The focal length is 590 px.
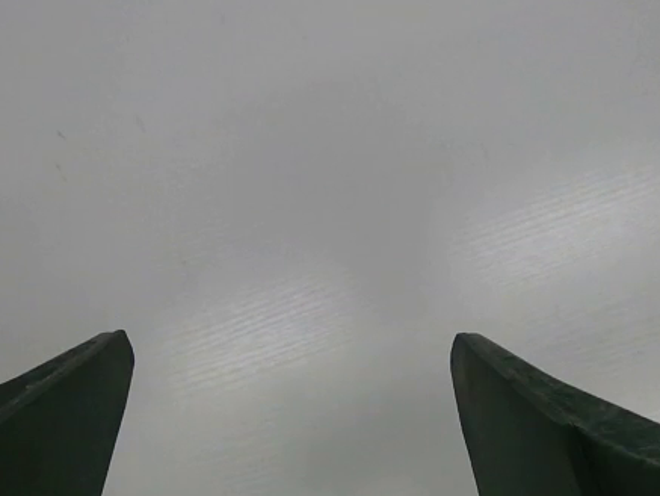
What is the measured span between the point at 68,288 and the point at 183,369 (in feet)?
0.310

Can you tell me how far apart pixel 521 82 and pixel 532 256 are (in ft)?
0.390

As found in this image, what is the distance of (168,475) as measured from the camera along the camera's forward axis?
0.357m

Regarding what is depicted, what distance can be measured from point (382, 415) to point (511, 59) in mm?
252

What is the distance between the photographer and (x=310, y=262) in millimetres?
383

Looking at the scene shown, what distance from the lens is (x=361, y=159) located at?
1.301 ft

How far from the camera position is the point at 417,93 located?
40.5 cm

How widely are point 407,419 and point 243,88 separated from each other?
244mm

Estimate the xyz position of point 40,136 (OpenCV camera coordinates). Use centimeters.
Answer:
(-20.0, -7.6, 40.3)

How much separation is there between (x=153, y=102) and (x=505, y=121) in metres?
0.238

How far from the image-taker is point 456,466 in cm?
35.6

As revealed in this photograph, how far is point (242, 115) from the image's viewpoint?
1.325 feet

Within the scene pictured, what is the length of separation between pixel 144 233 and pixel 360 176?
148 millimetres

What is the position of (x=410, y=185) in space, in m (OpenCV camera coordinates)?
(0.052, -0.041, 0.393)

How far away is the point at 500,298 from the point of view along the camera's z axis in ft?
1.236

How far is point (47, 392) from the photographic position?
0.103m

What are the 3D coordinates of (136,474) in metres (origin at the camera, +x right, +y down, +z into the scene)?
(-0.121, 0.141, 0.358)

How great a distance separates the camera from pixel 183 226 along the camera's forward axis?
389 mm
